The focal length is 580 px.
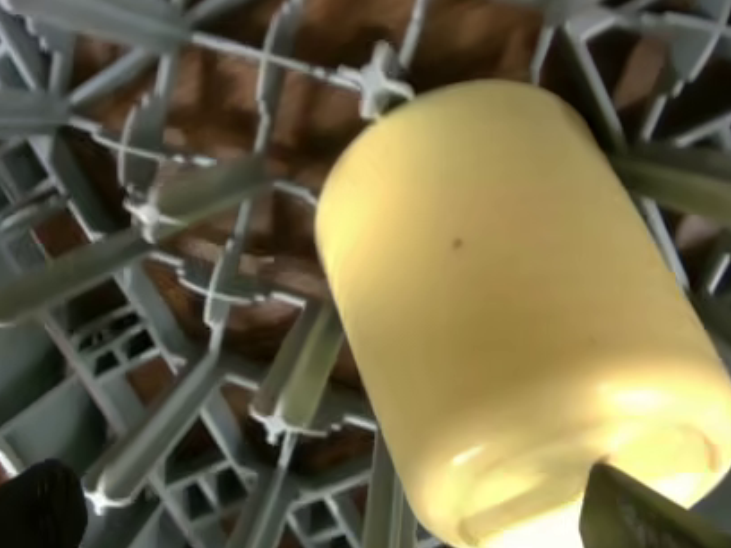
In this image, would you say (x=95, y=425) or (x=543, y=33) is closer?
(x=543, y=33)

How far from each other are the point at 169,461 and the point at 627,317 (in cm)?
19.4

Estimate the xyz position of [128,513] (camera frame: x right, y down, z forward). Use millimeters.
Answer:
(-93, 94, 220)

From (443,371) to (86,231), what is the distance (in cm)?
15.1

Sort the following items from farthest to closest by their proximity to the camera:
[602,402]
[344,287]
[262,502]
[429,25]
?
[262,502]
[429,25]
[344,287]
[602,402]

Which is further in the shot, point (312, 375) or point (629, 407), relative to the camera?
point (312, 375)

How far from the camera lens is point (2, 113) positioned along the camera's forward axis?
0.17 metres

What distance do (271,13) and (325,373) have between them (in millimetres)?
115

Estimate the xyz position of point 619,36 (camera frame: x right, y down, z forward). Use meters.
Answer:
(0.076, -0.071, 0.179)

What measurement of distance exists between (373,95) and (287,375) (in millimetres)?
81

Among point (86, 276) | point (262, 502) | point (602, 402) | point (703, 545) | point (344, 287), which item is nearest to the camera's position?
point (703, 545)

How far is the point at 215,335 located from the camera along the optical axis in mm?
213

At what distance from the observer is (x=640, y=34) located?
175 mm

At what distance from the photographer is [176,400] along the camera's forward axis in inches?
7.29

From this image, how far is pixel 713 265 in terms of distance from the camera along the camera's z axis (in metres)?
0.19

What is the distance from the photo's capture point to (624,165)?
0.560 feet

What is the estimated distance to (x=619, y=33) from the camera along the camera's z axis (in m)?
0.18

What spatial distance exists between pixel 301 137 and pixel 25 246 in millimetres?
115

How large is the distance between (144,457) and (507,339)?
0.11 m

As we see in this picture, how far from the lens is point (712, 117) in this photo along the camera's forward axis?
0.18 meters

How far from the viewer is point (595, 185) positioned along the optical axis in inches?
5.05

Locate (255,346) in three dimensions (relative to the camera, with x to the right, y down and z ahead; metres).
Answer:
(-0.042, 0.028, 0.220)
